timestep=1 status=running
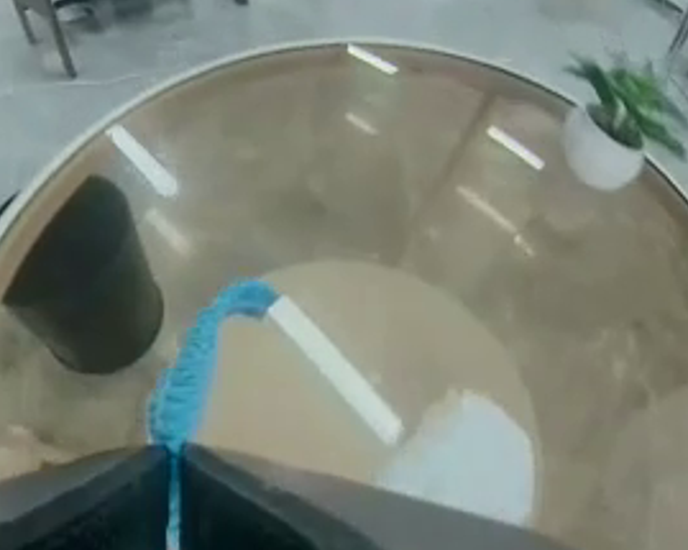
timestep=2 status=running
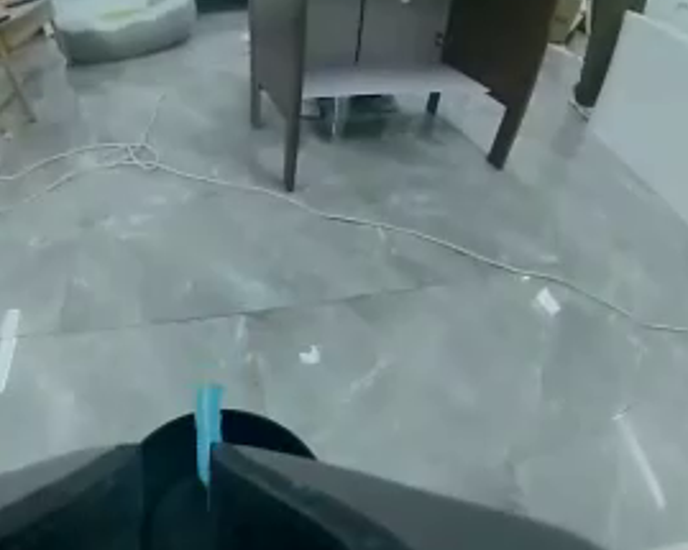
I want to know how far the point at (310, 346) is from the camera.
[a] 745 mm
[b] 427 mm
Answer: a
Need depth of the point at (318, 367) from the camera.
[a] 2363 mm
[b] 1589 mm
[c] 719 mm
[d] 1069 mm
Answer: c
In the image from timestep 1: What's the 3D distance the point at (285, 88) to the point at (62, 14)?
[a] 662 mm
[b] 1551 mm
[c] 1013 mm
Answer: b
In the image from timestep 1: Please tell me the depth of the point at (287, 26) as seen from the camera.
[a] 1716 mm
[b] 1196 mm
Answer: b
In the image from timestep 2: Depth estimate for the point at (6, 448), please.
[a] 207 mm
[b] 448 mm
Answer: b
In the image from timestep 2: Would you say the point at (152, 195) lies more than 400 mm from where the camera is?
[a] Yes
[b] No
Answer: a
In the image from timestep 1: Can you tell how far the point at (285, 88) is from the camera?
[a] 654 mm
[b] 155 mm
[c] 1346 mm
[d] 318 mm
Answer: d
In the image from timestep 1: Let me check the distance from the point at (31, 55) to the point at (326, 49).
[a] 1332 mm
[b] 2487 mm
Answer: a
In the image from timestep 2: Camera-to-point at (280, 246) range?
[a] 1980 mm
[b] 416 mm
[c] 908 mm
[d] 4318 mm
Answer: c
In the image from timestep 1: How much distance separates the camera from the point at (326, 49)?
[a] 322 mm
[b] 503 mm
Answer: a
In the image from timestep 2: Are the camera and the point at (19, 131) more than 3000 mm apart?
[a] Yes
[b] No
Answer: b
